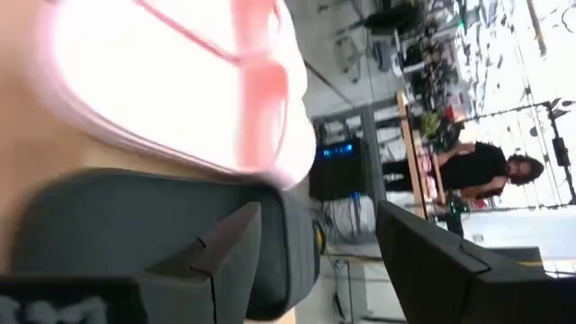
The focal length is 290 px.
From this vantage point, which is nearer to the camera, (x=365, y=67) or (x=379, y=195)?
(x=379, y=195)

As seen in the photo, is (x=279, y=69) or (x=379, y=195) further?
(x=379, y=195)

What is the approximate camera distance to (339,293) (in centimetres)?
256.3

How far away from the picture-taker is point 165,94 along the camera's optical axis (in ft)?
0.546

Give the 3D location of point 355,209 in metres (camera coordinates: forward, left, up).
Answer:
(2.655, -0.601, -0.408)

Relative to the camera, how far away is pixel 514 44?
3378 millimetres

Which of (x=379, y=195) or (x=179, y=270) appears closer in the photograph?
(x=179, y=270)

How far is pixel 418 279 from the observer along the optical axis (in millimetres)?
76

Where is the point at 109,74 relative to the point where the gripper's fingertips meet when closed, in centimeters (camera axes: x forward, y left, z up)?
(3.2, 9.8, 6.3)

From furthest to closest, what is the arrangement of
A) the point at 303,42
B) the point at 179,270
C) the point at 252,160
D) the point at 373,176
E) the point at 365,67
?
the point at 365,67 → the point at 303,42 → the point at 373,176 → the point at 252,160 → the point at 179,270

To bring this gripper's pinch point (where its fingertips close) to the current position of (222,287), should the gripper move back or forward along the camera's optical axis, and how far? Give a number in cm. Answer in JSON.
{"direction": "back", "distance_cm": 4.5}

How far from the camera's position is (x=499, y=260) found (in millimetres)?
62

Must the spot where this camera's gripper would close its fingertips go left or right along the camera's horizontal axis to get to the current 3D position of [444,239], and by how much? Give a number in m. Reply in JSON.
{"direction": "right", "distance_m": 0.028}

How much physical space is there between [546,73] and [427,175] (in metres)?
2.107

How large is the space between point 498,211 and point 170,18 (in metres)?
3.490

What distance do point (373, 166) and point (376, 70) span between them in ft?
7.188

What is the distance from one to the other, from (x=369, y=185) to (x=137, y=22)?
225.6 cm

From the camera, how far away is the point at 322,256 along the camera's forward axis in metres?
2.471

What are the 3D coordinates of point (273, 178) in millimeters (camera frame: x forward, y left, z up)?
(223, 12, -11)

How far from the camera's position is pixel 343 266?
263.5 centimetres

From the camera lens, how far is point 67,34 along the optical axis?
129mm

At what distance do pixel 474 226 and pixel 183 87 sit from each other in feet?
11.355

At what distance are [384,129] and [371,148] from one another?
555 mm

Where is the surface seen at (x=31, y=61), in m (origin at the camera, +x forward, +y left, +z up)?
(0.260, 0.232, 0.093)

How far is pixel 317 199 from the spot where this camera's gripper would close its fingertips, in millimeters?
2379

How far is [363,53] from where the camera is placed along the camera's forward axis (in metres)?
3.938

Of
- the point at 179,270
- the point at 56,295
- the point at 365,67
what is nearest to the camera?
the point at 56,295
